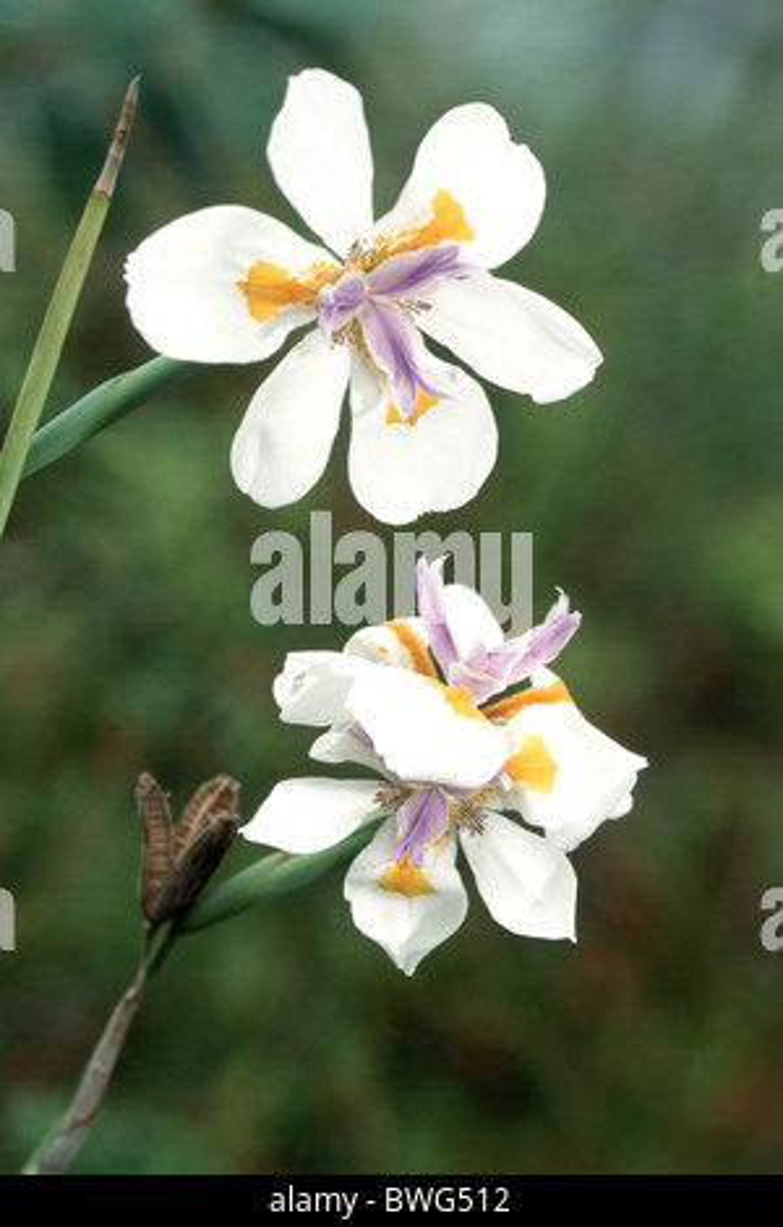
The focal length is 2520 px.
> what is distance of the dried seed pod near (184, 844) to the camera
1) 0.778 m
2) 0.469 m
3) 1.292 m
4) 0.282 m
2
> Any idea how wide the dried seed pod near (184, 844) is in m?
0.016 m
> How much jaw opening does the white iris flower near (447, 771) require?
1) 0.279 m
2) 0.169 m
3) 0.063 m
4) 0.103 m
3
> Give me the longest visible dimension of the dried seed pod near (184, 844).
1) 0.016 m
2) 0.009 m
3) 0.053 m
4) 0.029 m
4
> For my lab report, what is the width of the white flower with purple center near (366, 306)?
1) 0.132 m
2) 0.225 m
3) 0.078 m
3
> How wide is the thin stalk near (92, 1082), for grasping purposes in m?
0.005 m
